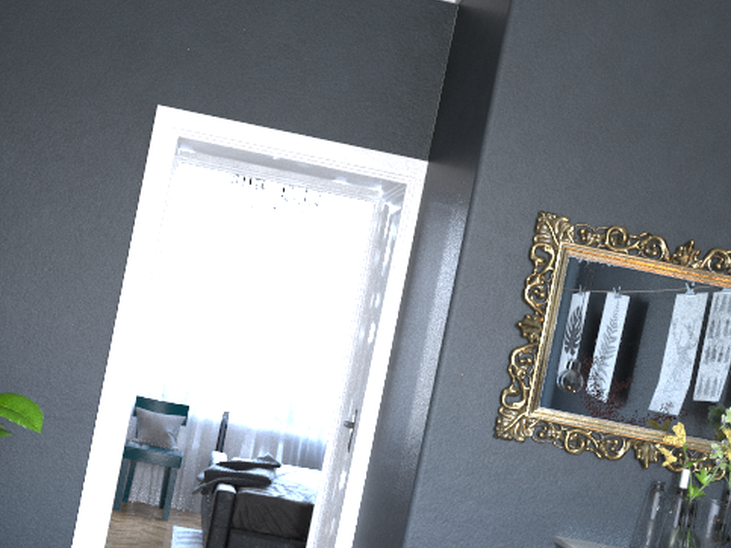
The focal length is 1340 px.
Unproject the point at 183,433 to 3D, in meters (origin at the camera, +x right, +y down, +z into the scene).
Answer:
(-1.37, 1.20, 9.99)

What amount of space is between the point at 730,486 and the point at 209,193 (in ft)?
20.3

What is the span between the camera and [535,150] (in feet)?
14.9

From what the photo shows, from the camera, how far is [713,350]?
460 centimetres

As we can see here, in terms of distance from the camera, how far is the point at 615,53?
460 cm

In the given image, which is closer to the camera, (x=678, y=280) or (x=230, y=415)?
(x=678, y=280)

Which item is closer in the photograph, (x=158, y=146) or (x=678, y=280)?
(x=678, y=280)

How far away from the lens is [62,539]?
542 cm

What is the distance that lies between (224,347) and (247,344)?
175 millimetres

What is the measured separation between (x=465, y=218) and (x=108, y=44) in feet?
6.04

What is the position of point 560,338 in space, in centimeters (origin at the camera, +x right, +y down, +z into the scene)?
(65, 22, 453)

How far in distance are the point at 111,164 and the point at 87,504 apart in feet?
4.60

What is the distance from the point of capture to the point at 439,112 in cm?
559

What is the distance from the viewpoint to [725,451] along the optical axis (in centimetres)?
451

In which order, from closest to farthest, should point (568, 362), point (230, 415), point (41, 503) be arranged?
point (568, 362) → point (41, 503) → point (230, 415)

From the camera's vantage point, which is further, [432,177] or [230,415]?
[230,415]

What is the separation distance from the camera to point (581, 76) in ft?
15.0

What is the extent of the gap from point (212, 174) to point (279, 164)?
387cm

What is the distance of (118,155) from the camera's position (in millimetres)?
5499

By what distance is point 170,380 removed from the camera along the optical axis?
9.96 m

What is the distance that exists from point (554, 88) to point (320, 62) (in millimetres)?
1354

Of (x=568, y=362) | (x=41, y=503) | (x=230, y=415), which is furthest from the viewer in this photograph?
(x=230, y=415)

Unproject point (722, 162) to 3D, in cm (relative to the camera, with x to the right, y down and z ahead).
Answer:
(120, -37, 464)
